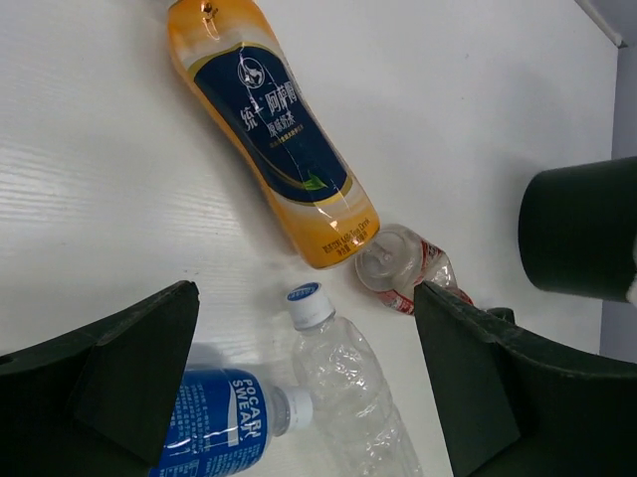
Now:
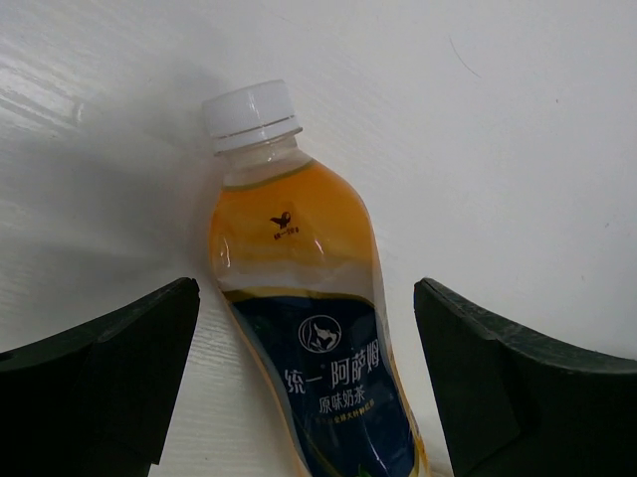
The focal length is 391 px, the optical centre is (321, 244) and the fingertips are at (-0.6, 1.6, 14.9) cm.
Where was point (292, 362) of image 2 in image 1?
[241, 102]
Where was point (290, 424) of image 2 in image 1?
[259, 163]
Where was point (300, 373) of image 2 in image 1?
[249, 108]
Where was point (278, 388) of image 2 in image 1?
[240, 134]
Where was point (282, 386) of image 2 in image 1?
[242, 130]
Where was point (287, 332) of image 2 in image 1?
[231, 78]
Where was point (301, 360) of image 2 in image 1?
[246, 96]
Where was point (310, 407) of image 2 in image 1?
[264, 137]
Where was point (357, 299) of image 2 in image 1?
[266, 49]
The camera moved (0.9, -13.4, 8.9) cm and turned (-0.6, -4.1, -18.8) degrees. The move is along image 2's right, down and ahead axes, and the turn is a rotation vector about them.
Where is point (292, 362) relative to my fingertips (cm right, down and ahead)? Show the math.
Same point in image 1: (241, 102)
Lens distortion: small
With the camera's turn undone = (241, 102) rotated by (0.6, 4.1, 18.8) degrees = (319, 85)
Parallax in y = 85 - 362 = -277 px
Pixels from centre = 85 - 244 = -159 px
Depth = (focal length * move down - pixels from centre * move ahead) / parallax = (391 * (-13.4) - (-159) * 8.9) / (-277) = (-5239.4 - (-1415.1)) / (-277) = -3824.3 / (-277) = 13.8 cm
Right of the camera = (x - centre x) * depth / focal length = (292 - 321) * 13.8 / 391 = -1.0 cm
Down from the camera = (y - centre y) * depth / focal length = (362 - 244) * 13.8 / 391 = 4.2 cm
Offset = (right, down, depth) - fingertips = (-1.0, 4.2, 13.8) - (-0.6, 1.6, 14.9) = (-0.4, 2.6, -1.1) cm
Would closing now pinch that exact spot? maybe
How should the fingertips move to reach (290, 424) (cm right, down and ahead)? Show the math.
Same point in image 1: (259, 163)
Lens distortion: small
With the camera's turn undone = (259, 163) rotated by (0.6, 4.1, 18.8) degrees = (317, 148)
Parallax in y = 148 - 424 = -276 px
Pixels from centre = 148 - 244 = -96 px
Depth = (focal length * move down - pixels from centre * move ahead) / parallax = (391 * (-13.4) - (-96) * 8.9) / (-276) = (-5239.4 - (-854.4)) / (-276) = -4385 / (-276) = 15.9 cm
Right of the camera = (x - centre x) * depth / focal length = (290 - 321) * 15.9 / 391 = -1.3 cm
Down from the camera = (y - centre y) * depth / focal length = (424 - 244) * 15.9 / 391 = 7.3 cm
Offset = (right, down, depth) - fingertips = (-1.3, 7.3, 15.9) - (-0.6, 1.6, 14.9) = (-0.7, 5.7, 1.0) cm
Would closing now pinch that exact spot? no
